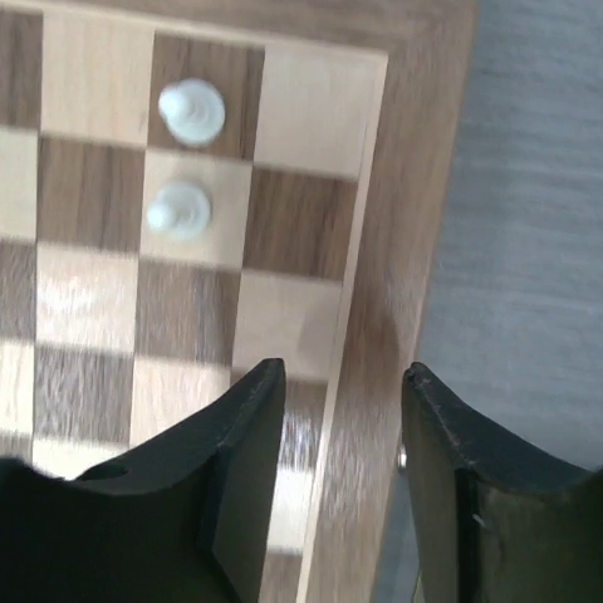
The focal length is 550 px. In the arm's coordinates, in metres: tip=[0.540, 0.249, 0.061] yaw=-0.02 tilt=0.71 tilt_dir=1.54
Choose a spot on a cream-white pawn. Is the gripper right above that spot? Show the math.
Cream-white pawn: pixel (191, 109)
Spot straight below the gripper: (339, 359)
Offset right in the picture ≈ -0.036 m
Offset up in the picture ≈ 0.068 m
Picture right, in the arm's axes = (cos(yaw), sin(yaw)) = (cos(-0.02), sin(-0.02)) = (1.000, -0.020)
Picture up, in the arm's axes = (-sin(yaw), cos(yaw)) = (0.020, 1.000)
Move = offset right · picture right + offset up · picture up = -0.036 · (1.000, -0.020) + 0.068 · (0.020, 1.000) = (-0.035, 0.069) m
Goal = tip + move = (0.540, 0.249) + (-0.035, 0.069) = (0.505, 0.318) m
Length of the move = √((-0.035)² + 0.069²) = 0.077 m
Lined up (within 0.02 m)? 0.077 ≥ 0.02, so no
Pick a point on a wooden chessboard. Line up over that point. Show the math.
Wooden chessboard: pixel (44, 327)
Spot straight below the gripper: (339, 359)
Offset right in the picture ≈ -0.088 m
Offset up in the picture ≈ 0.010 m
Picture right, in the arm's axes = (cos(yaw), sin(yaw)) = (cos(-0.02), sin(-0.02)) = (1.000, -0.020)
Picture up, in the arm's axes = (-sin(yaw), cos(yaw)) = (0.020, 1.000)
Move = offset right · picture right + offset up · picture up = -0.088 · (1.000, -0.020) + 0.010 · (0.020, 1.000) = (-0.088, 0.012) m
Goal = tip + move = (0.540, 0.249) + (-0.088, 0.012) = (0.452, 0.261) m
Length of the move = √((-0.088)² + 0.012²) = 0.089 m
Lined up to begin with (within 0.02 m)? 0.089 ≥ 0.02, so no
